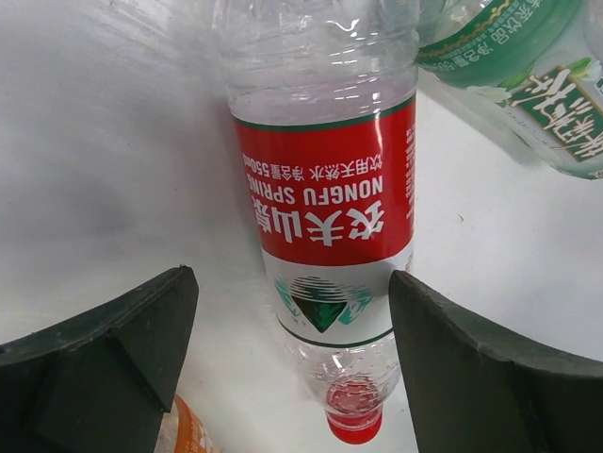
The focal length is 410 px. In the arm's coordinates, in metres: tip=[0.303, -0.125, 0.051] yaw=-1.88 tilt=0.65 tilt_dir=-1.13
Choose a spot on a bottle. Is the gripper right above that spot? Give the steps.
Bottle: pixel (318, 56)
Where the gripper would land: (290, 276)
Offset right in the image ≈ 0.004 m
Offset up in the image ≈ 0.075 m
Image right, in the arm's axes = (cos(yaw), sin(yaw)) = (cos(-1.88), sin(-1.88)) = (-0.304, -0.953)
Image up, in the arm's axes = (-sin(yaw), cos(yaw)) = (0.953, -0.304)
Move = offset right × image right + offset up × image up = 0.004 × (-0.304, -0.953) + 0.075 × (0.953, -0.304) = (0.070, -0.027) m
Target = tip + move = (0.303, -0.125) + (0.070, -0.027) = (0.373, -0.152) m
Length of the move = √(0.070² + (-0.027)²) = 0.075 m
Lined up (within 0.02 m)? 0.075 ≥ 0.02, so no
